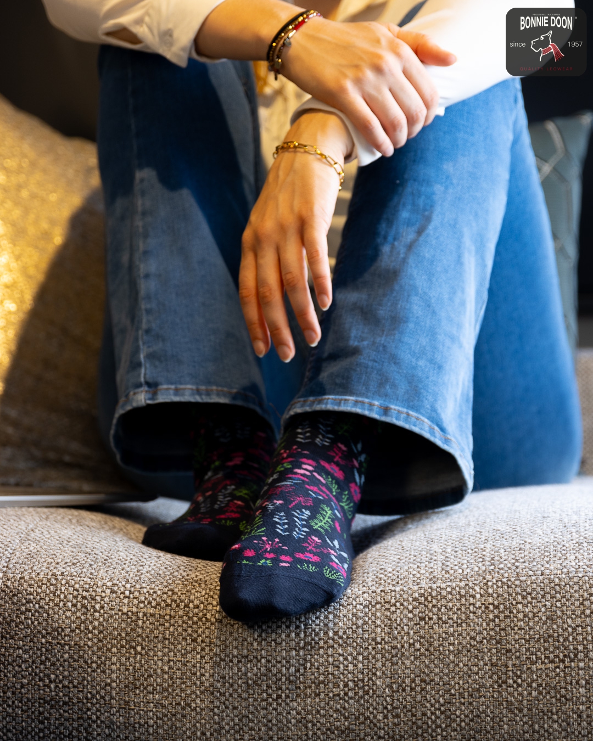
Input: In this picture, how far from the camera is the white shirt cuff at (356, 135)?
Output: The z-distance from the camera to the white shirt cuff at (356, 135) is 74.1 centimetres.
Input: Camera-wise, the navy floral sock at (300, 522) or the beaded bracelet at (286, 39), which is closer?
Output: The navy floral sock at (300, 522) and the beaded bracelet at (286, 39) differ in depth, and the closer of them is the navy floral sock.
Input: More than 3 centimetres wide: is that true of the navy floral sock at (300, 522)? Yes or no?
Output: Yes
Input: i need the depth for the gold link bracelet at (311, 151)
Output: From the viewpoint of this photo, the gold link bracelet at (311, 151) is 72.9 centimetres away.
